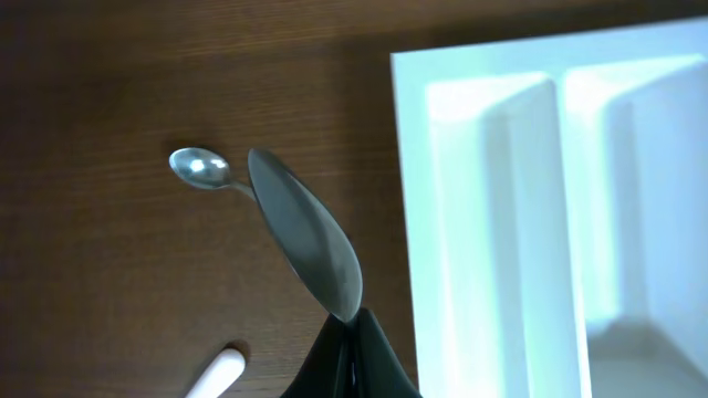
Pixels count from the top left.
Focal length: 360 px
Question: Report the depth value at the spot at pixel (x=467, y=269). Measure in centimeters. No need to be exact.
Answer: It's roughly 25 centimeters from the lens.

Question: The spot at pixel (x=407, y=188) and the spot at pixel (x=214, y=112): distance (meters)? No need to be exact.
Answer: approx 0.16 meters

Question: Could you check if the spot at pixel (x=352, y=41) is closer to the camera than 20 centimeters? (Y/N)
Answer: N

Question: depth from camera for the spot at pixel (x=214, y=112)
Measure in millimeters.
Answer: The depth is 272 millimeters.

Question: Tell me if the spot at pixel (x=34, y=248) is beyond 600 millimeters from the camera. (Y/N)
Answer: N

